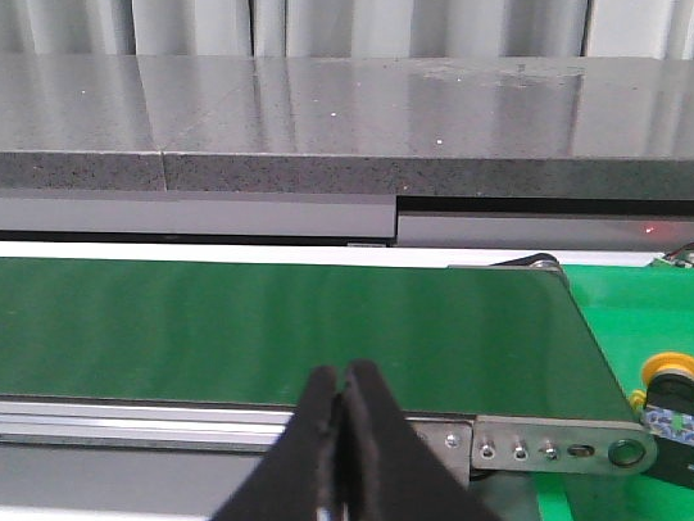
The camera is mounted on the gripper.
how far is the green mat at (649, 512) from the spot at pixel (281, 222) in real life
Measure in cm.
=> about 40.4 centimetres
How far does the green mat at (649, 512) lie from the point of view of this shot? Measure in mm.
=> about 332 millimetres
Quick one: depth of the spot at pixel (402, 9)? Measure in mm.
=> about 1128 millimetres
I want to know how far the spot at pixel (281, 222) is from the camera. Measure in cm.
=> about 62.7 centimetres
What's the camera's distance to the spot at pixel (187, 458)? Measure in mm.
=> about 369 millimetres
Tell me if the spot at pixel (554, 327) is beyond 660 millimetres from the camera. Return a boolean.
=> false
